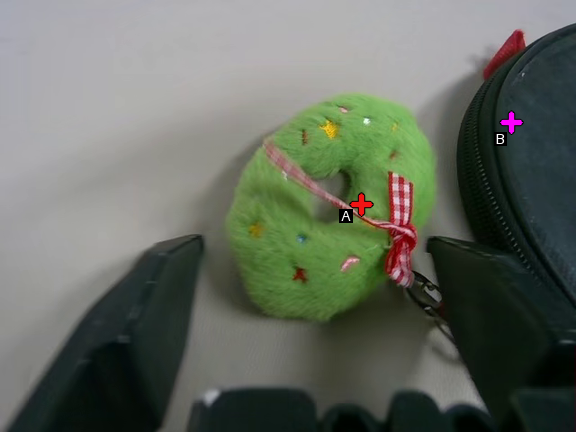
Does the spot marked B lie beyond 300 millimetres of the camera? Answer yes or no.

No.

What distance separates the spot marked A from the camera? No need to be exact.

About 101 millimetres.

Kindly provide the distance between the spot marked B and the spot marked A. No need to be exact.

About 67 millimetres.

